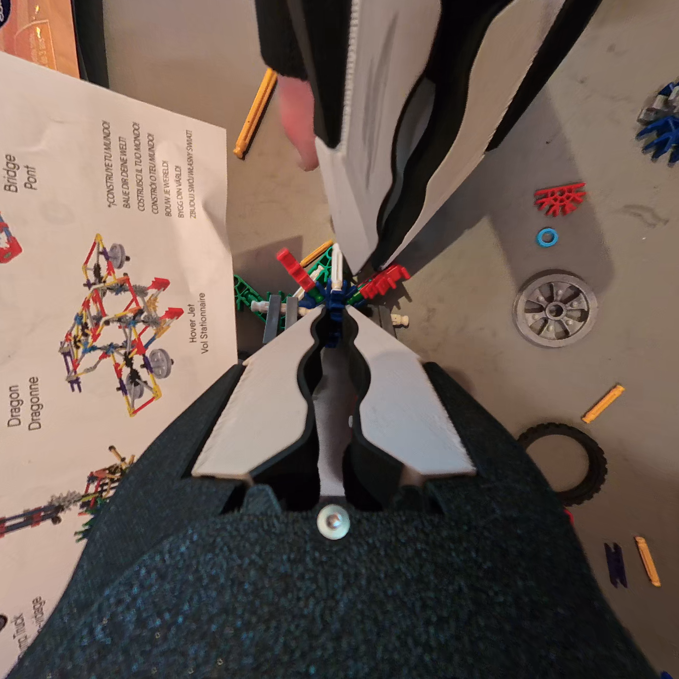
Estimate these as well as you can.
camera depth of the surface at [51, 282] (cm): 7.8
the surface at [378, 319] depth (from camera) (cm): 16.1
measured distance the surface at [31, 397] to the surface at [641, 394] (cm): 25.2
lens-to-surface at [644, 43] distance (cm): 14.1
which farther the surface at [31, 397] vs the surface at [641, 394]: surface at [641, 394]
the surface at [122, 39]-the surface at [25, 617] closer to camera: surface at [25, 617]
